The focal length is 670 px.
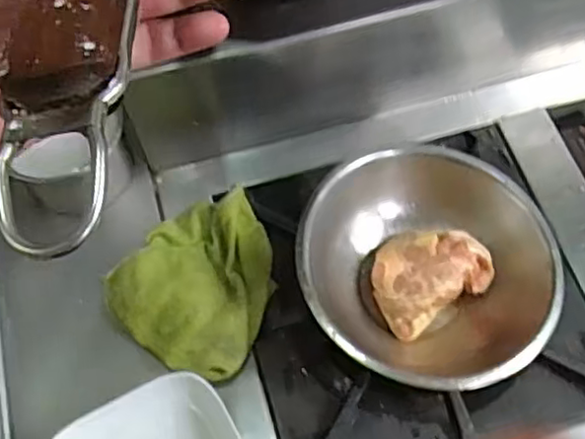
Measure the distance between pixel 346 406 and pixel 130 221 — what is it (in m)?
0.280

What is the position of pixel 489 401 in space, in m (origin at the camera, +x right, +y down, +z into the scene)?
(0.167, 0.153, 0.566)

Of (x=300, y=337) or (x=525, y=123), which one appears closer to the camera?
(x=300, y=337)

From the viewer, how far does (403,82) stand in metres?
0.672

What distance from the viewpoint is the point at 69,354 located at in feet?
2.028

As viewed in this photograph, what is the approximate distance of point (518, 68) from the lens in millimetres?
744

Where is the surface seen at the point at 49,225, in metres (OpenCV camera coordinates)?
(-0.228, 0.006, 0.621)

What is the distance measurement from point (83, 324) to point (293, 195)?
245mm

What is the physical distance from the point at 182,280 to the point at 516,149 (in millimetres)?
363

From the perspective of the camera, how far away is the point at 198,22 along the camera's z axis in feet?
0.911

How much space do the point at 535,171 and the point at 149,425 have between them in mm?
440

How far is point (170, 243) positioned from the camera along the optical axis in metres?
0.618

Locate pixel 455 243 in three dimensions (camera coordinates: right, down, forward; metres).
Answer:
(0.139, 0.020, 0.573)

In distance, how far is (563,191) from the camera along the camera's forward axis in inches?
25.75

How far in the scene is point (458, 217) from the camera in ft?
1.975

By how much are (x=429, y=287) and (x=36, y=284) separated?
357mm

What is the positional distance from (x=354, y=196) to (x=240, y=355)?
165mm

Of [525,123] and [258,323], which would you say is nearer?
[258,323]

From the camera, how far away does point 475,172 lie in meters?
0.589

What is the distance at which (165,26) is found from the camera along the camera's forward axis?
28.6cm
